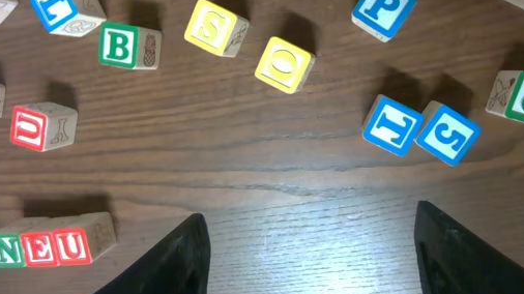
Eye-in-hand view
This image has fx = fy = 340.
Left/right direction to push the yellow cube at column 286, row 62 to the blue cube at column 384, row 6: right.
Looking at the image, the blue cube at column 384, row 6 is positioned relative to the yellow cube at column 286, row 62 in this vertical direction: up.
